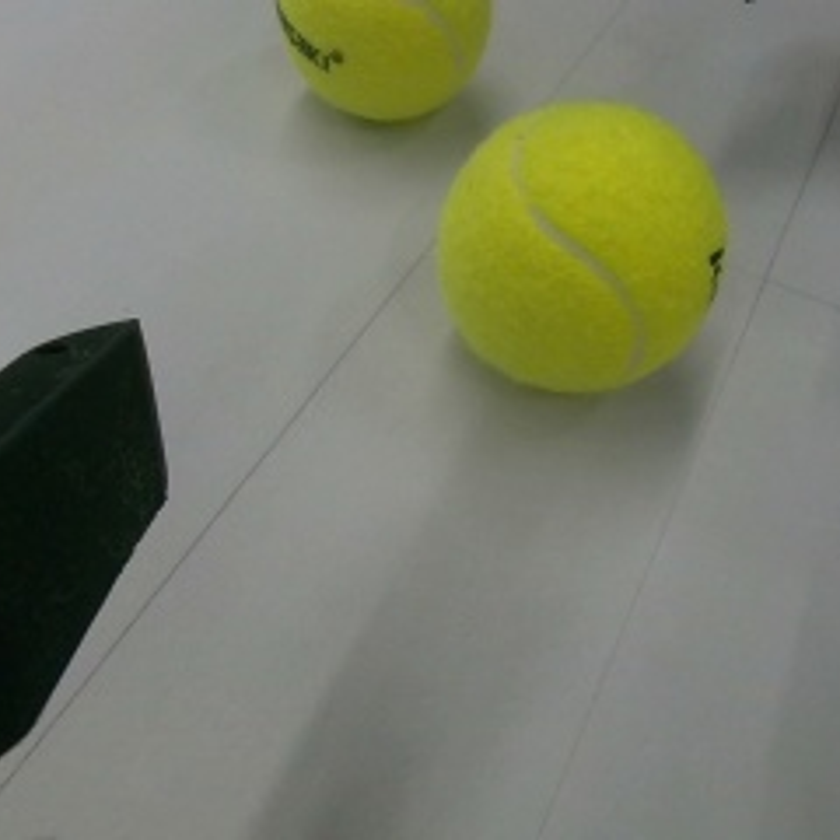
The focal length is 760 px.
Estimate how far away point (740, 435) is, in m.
0.195
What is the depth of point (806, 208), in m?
0.249
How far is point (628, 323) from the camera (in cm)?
15.8
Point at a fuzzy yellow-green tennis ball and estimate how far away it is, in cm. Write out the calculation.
Location: (386, 54)
Edge pixels: (292, 61), (477, 61)
Size in the image = 477 - 292 = 185 px
Actual size ≈ 5.7 cm
Depth = focal length * actual size / size in the image = 760 * 5.7 / 185 = 23.4 cm
